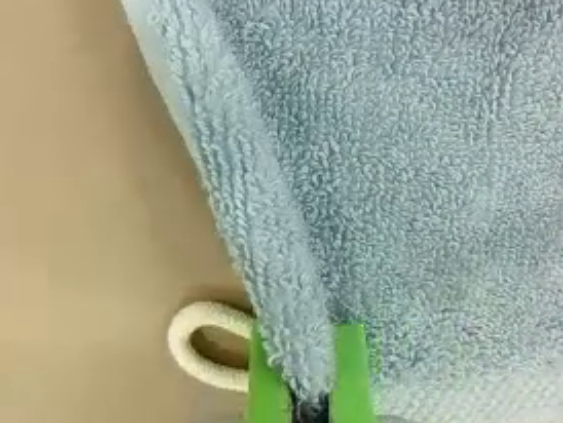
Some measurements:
[request] Tell me how far into the scene point (235, 177) sits, measured from the camera.
[reply] About 13.0 cm
[request] What's the camera depth reading for point (354, 200)?
[reply] About 13.9 cm
[request] What's the depth to point (243, 50)?
[reply] About 12.9 cm
[request] Quick sanity check: point (313, 204) more than 6 cm out from the camera?
[reply] Yes
